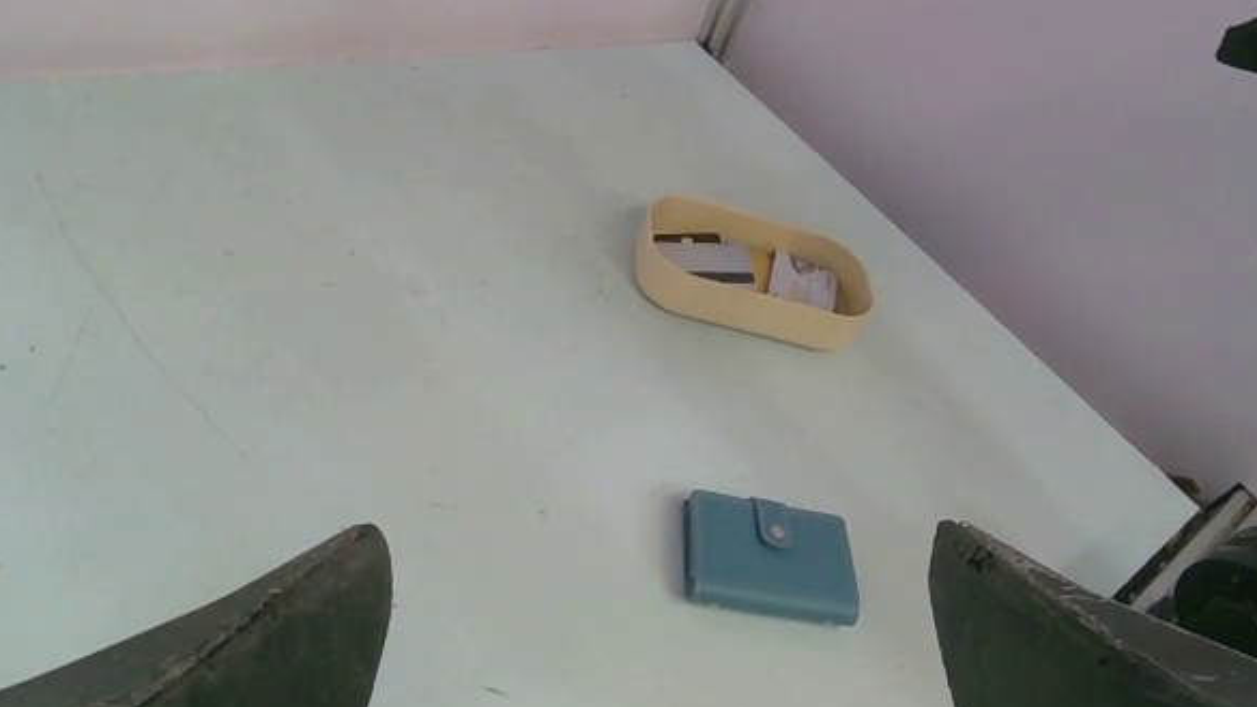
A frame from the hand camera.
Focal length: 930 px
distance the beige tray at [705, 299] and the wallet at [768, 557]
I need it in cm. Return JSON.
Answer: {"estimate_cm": 22.0}
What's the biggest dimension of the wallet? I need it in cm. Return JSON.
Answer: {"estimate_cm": 10.7}
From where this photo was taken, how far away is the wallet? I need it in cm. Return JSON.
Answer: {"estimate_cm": 54.8}
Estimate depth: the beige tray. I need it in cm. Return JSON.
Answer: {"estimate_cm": 68.2}
